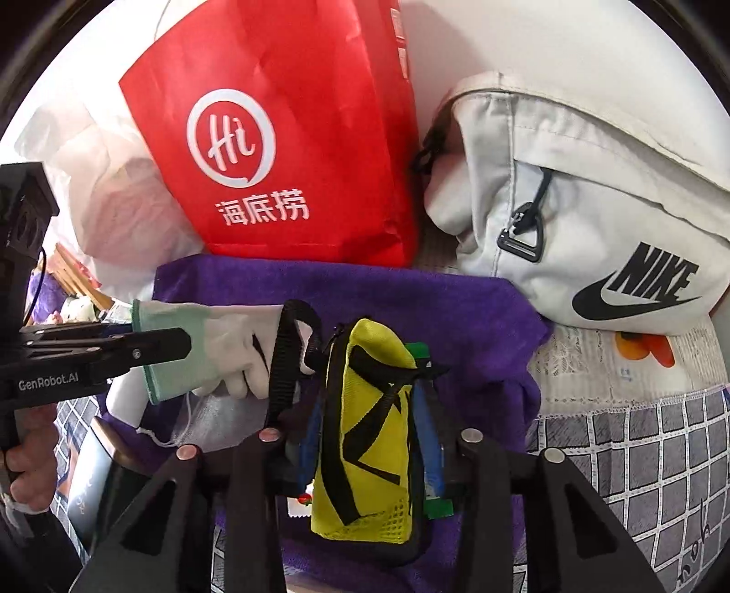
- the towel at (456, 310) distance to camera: 0.197 m
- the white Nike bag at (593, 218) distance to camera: 0.126 m
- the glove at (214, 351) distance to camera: 0.176 m
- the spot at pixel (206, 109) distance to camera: 0.137 m
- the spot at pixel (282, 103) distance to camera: 0.133 m
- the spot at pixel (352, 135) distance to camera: 0.147 m
